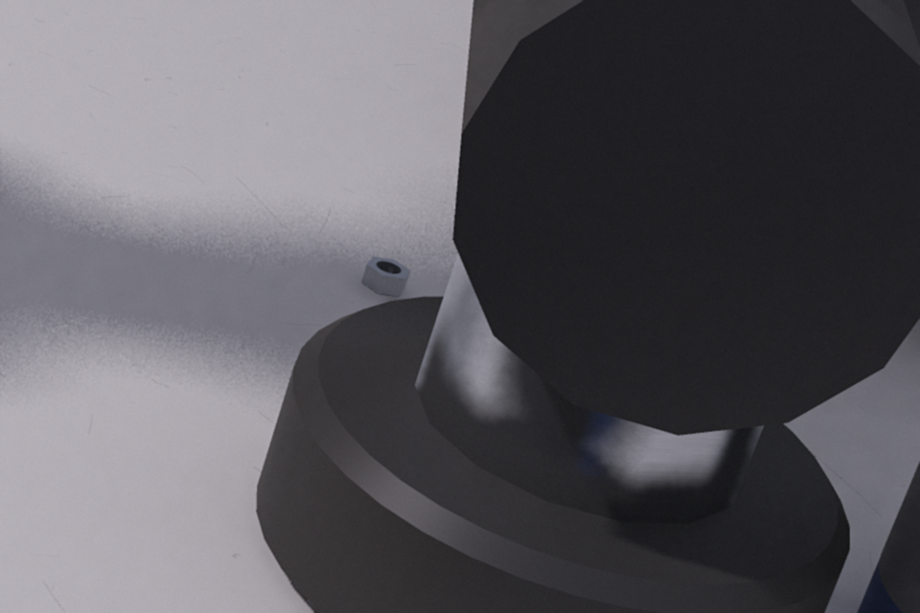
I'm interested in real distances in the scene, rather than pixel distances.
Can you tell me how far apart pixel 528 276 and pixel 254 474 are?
10.7 centimetres

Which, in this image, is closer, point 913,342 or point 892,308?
point 892,308

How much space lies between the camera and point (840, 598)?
1.967ft

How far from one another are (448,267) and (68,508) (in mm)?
175

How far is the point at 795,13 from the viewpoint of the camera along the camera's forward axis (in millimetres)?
468

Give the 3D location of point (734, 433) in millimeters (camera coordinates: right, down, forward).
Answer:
(51, 23, 527)

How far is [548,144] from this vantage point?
18.84 inches

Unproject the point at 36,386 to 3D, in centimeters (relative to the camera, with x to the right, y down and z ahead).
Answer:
(-8.6, 1.6, 57.9)

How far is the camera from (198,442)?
577mm

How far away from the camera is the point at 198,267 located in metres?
0.651

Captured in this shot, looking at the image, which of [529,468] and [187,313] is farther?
[187,313]

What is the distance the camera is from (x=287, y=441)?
1.768ft

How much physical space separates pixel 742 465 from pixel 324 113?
252 millimetres

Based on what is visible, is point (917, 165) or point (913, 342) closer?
point (917, 165)

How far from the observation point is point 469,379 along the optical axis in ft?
1.729

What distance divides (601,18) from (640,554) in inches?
4.07

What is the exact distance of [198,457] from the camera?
572 mm
